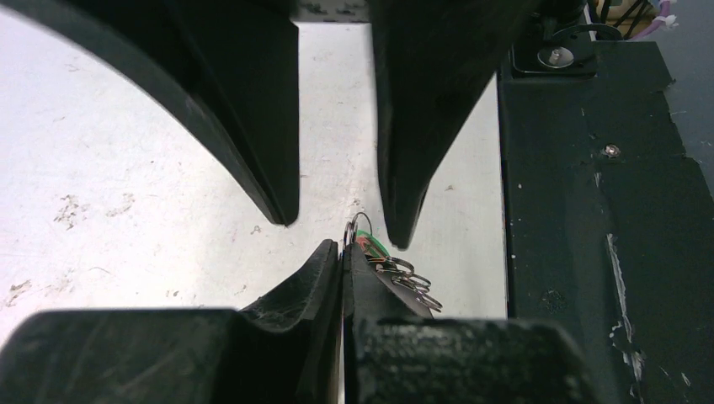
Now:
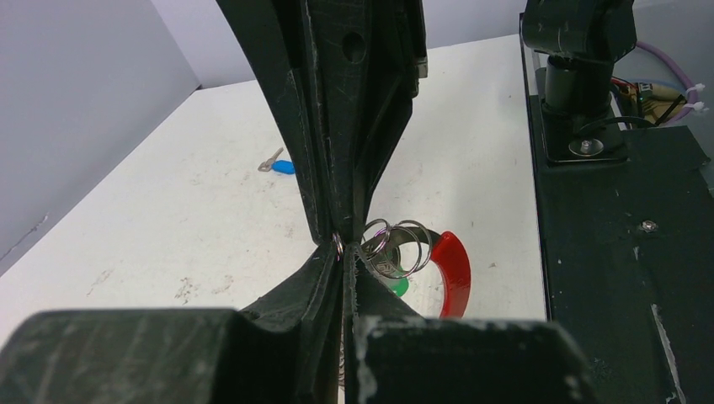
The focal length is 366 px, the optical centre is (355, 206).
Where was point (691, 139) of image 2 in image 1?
[658, 57]
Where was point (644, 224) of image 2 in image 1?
[607, 148]
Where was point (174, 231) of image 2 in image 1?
[47, 134]
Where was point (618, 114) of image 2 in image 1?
[589, 20]
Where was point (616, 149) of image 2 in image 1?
[585, 62]
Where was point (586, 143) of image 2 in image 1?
[557, 52]
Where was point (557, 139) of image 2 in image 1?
[526, 45]
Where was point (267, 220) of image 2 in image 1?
[176, 124]
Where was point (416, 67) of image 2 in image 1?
moved
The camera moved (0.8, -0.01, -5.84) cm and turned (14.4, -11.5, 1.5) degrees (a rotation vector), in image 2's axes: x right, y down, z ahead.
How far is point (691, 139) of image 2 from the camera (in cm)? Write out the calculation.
Same point in image 1: (658, 57)
Lens distortion: small
With the camera's turn undone = (658, 57) rotated by (-14.4, 11.5, -1.5) degrees = (771, 127)
Disparity in x = 771 - 691 = 80 px
Pixels from centre = 771 - 355 = 416 px
Depth = (focal length · move right - pixels from centre · move ahead) / disparity = (366 · 0.8 - 416 · (-5.84)) / 80 = (292.8 - (-2429.44)) / 80 = 2722.24 / 80 = 34.0 cm
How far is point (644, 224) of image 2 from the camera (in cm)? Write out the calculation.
Same point in image 1: (607, 148)
Lens distortion: small
With the camera's turn undone = (607, 148) rotated by (-14.4, 11.5, -1.5) degrees = (730, 230)
Disparity in x = 730 - 644 = 86 px
Pixels from centre = 730 - 355 = 375 px
Depth = (focal length · move right - pixels from centre · move ahead) / disparity = (366 · 0.8 - 375 · (-5.84)) / 86 = (292.8 - (-2190)) / 86 = 2482.8 / 86 = 28.9 cm
